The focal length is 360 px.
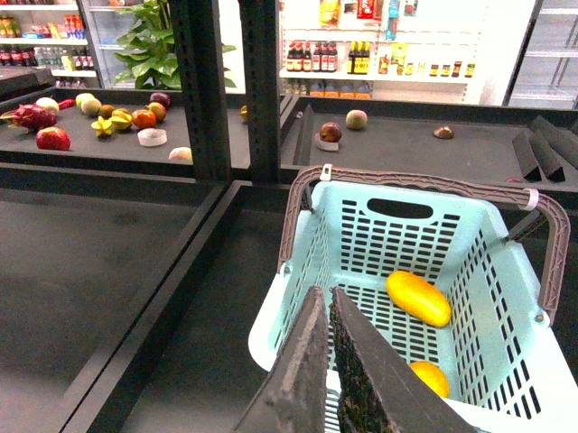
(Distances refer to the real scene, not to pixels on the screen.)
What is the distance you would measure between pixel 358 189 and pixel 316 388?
545 mm

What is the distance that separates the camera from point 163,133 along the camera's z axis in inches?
52.13

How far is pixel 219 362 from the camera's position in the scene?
1.791ft

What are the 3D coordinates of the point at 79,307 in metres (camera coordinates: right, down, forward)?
(-0.376, 0.154, 0.643)

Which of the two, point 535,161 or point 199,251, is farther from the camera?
point 535,161

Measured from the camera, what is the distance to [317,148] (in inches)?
50.97

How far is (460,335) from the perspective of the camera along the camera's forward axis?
1.743 feet

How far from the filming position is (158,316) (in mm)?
543

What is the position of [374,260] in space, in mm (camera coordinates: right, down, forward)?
(157, 71, 663)

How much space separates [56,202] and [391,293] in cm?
88.7

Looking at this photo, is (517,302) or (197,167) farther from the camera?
(197,167)

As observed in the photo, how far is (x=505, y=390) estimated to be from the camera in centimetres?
38.3

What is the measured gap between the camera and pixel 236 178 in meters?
0.978

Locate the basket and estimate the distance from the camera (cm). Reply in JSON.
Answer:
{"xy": [307, 262], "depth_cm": 50.8}

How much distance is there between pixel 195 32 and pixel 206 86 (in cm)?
11.1

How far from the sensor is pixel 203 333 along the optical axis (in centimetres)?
58.9

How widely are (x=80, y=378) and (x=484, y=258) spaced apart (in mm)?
570

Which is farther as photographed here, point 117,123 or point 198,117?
point 117,123
